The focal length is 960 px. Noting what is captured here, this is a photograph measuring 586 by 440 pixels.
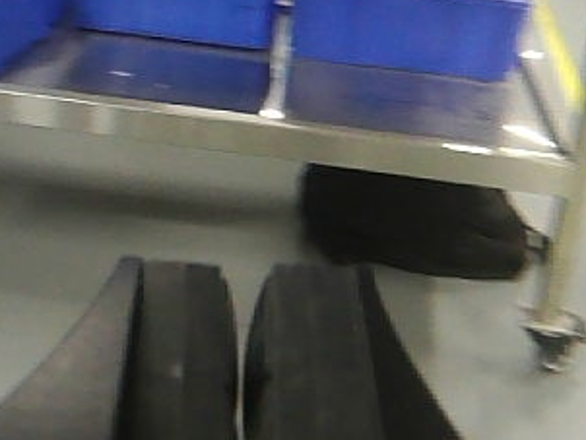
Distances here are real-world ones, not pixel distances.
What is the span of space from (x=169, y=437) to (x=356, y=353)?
2.1 centimetres

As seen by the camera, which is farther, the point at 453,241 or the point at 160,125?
the point at 453,241

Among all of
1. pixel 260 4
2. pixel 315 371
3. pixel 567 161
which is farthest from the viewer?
pixel 260 4

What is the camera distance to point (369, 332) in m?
0.104

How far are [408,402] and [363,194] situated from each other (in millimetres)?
1898

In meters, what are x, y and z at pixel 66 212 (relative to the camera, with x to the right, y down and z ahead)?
(-0.462, -0.014, 1.968)

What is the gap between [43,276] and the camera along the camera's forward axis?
5.804 ft

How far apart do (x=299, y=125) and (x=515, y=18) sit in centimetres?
52.4

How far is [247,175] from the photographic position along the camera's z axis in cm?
218.2

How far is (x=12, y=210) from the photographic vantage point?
1.953 metres

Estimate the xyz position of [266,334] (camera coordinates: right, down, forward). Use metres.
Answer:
(-0.003, 0.012, 0.101)

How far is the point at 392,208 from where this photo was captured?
6.481ft

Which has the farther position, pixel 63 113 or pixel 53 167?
pixel 53 167

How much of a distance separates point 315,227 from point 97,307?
1893 mm

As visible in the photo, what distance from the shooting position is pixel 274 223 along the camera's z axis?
2013mm

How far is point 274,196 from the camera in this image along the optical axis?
83.28 inches

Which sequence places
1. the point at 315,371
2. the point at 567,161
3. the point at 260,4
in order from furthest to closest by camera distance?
the point at 260,4
the point at 567,161
the point at 315,371

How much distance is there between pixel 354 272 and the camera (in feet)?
0.382

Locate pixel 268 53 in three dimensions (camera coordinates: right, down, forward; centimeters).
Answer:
(-4.5, -32.4, 186.4)

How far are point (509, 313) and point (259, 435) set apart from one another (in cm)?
180.9

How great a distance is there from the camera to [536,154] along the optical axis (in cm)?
153.6

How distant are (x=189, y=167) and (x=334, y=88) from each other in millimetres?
594

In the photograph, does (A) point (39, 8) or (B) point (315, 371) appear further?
(A) point (39, 8)
